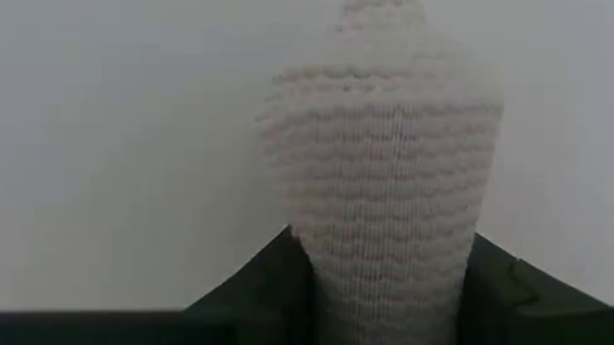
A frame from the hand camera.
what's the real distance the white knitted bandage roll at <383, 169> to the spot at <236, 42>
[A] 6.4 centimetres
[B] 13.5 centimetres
[A] 6.4 centimetres
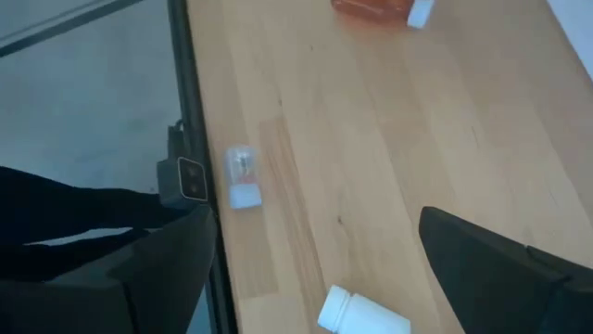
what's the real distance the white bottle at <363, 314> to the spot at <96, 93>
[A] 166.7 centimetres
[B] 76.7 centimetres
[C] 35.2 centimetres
[A] 166.7 centimetres
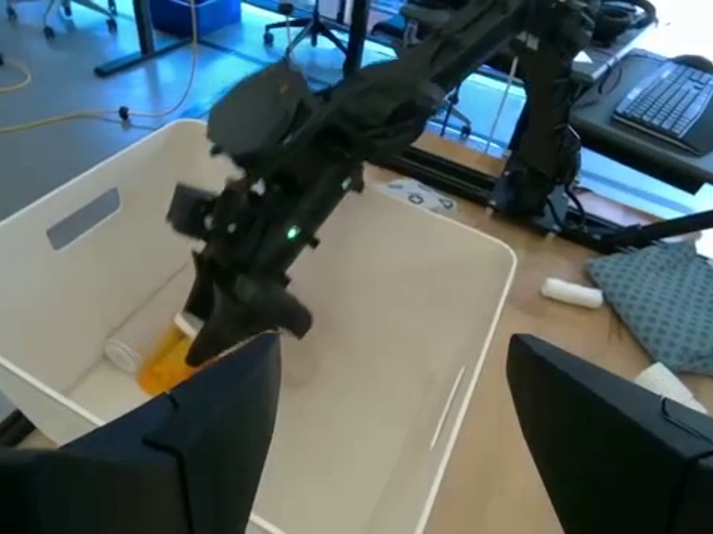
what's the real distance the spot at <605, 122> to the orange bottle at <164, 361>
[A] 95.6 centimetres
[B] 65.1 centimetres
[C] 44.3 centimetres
[A] 95.6 centimetres
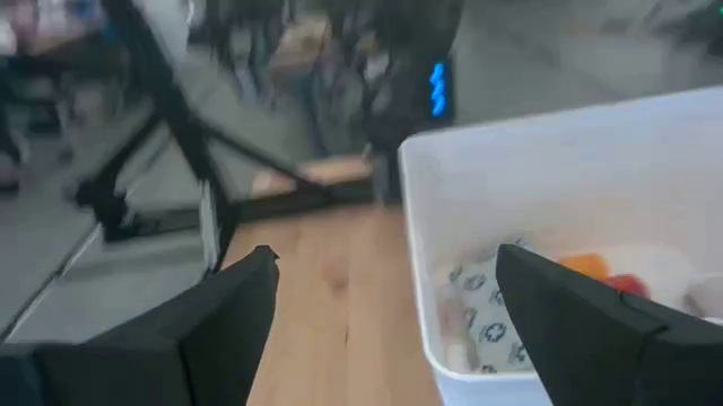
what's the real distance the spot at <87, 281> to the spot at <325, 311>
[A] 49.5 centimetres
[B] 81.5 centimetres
[A] 49.5 centimetres
